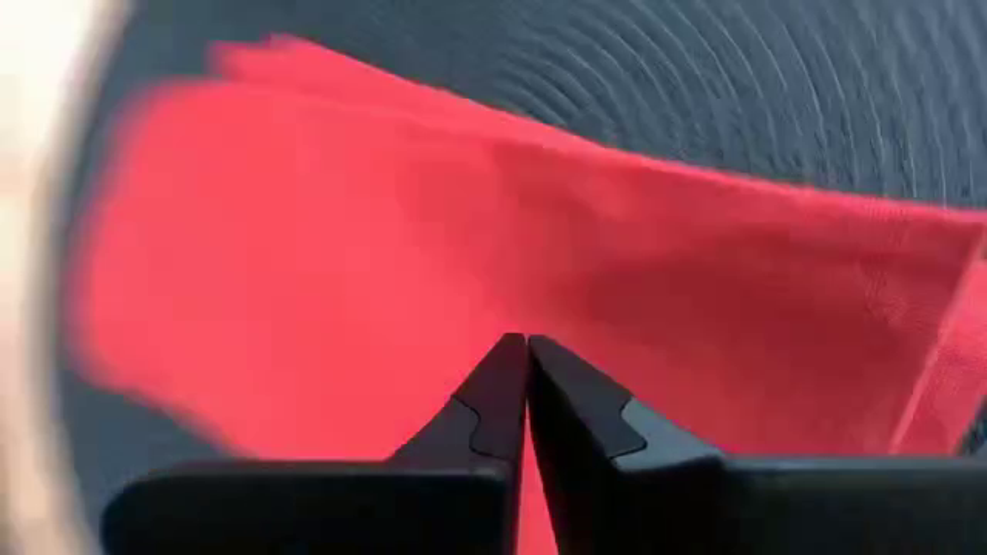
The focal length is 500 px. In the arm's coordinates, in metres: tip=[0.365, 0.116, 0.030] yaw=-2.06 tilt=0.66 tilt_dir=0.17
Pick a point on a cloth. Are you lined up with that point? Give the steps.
Cloth: at (344, 222)
Spot straight below the gripper: (576, 361)
Error right in the image ~ -0.077 m
Error up in the image ~ 0.045 m
Image right, in the arm's axes = (cos(yaw), sin(yaw)) = (cos(-2.06), sin(-2.06)) = (-0.470, -0.883)
Image up, in the arm's axes = (-sin(yaw), cos(yaw)) = (0.883, -0.470)
Move = error right * image right + error up * image up = -0.077 * (-0.470, -0.883) + 0.045 * (0.883, -0.470) = (0.076, 0.047) m
New position = tip + move = (0.365, 0.116) + (0.076, 0.047) = (0.441, 0.163) m
Length of the move = sqrt(0.076**2 + 0.047**2) = 0.089 m
Lined up (within 0.02 m)? 0.089 >= 0.02, so no
